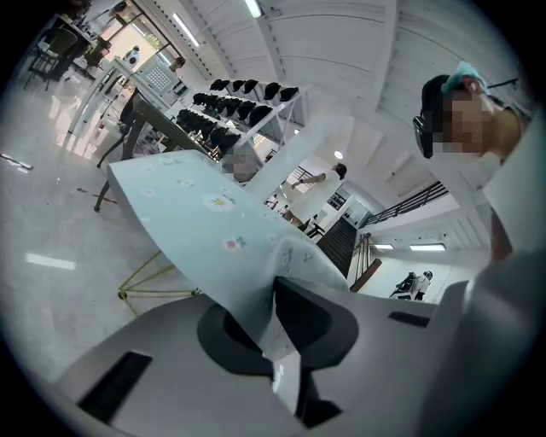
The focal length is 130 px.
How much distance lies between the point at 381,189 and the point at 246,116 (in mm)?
7949

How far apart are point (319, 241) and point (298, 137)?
2369mm

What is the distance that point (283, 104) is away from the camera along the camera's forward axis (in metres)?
1.050

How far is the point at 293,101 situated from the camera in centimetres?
106.8

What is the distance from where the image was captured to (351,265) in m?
3.680

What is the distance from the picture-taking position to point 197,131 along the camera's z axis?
1.277m

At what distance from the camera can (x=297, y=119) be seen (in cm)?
156.8

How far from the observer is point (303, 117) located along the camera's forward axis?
1.457 m

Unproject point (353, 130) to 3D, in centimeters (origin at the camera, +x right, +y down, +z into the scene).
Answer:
(414.8, -435.3, 524.1)

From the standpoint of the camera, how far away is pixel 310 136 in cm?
143.3

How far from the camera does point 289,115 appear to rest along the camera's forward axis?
1199 millimetres

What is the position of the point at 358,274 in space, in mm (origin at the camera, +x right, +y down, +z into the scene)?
(2313, 1598, 2901)

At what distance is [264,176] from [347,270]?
368.2 cm

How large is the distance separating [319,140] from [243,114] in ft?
3.244

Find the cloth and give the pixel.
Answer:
[196, 206]
